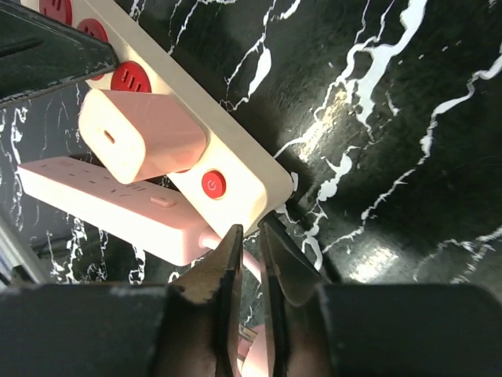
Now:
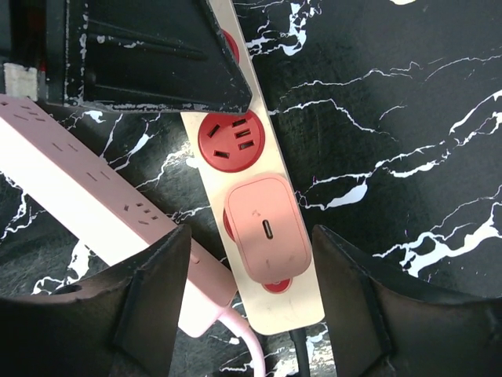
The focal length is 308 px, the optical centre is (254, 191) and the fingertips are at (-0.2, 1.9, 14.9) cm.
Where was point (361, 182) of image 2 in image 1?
[262, 49]
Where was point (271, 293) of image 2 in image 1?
[217, 199]
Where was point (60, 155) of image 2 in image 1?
[71, 178]
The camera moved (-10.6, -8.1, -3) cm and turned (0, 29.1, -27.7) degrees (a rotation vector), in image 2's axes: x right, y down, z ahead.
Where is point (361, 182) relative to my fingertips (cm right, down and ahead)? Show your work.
Same point in image 1: (262, 49)
Lens distortion: small
With the camera's turn undone = (262, 49) rotated by (0, -29.1, 27.7) degrees = (175, 23)
Shift in x = 175 - 361 = -186 px
Pixels from centre = 175 - 254 = -79 px
Depth = (focal length × move right - pixels from centre × move ahead) / shift = (308 × (-10.6) - (-79) × (-3)) / (-186) = (-3264.8 - 237) / (-186) = -3501.8 / (-186) = 18.8 cm
Right of the camera = (x - centre x) × depth / focal length = (361 - 254) × 18.8 / 308 = 6.5 cm
Down from the camera = (y - centre y) × depth / focal length = (182 - 191) × 18.8 / 308 = -0.5 cm
From the fingertips = (right, down, depth) - fingertips = (6.5, -0.5, 18.8) - (-0.2, 1.9, 14.9) = (6.7, -2.4, 3.9) cm
Between the fingers? no
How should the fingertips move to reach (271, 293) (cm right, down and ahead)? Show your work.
Same point in image 1: (217, 199)
Lens distortion: small
With the camera's turn undone = (217, 199) rotated by (0, -29.1, 27.7) degrees = (39, 135)
Shift in x = 39 - 271 = -232 px
Pixels from centre = 39 - 254 = -215 px
Depth = (focal length × move right - pixels from centre × move ahead) / shift = (308 × (-10.6) - (-215) × (-3)) / (-232) = (-3264.8 - 645) / (-232) = -3909.8 / (-232) = 16.9 cm
Right of the camera = (x - centre x) × depth / focal length = (271 - 254) × 16.9 / 308 = 0.9 cm
Down from the camera = (y - centre y) × depth / focal length = (293 - 191) × 16.9 / 308 = 5.6 cm
From the fingertips = (right, down, depth) - fingertips = (0.9, 5.6, 16.9) - (-0.2, 1.9, 14.9) = (1.1, 3.7, 2.0) cm
Between the fingers? no
